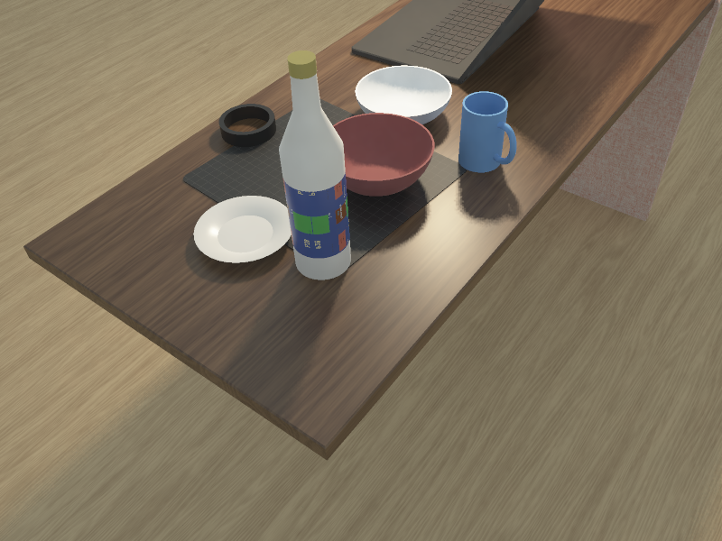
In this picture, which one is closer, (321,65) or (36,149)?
(321,65)

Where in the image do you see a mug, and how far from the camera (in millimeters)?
[485, 132], 1015 millimeters

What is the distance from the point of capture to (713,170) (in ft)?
6.73

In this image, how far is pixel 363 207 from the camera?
1019 millimetres

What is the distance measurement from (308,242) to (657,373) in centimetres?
103.6

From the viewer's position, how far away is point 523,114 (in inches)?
46.31

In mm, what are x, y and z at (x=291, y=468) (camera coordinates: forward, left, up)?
(1424, 142, -408)

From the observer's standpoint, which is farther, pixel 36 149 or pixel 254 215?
pixel 36 149

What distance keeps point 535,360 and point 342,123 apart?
80.6 centimetres

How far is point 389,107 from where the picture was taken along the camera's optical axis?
1197 mm

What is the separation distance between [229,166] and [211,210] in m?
0.13

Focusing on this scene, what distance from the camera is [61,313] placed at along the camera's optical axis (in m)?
1.75

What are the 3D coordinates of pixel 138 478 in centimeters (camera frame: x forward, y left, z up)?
(142.2, 45.7, -42.8)

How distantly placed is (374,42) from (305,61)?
671 millimetres

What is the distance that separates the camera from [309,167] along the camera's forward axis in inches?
30.95

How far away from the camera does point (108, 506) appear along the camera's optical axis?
138.1 centimetres

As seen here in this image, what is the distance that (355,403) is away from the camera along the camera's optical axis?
783mm

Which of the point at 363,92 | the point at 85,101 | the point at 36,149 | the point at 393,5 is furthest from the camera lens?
the point at 85,101

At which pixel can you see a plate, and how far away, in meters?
(243,229), 0.989 meters
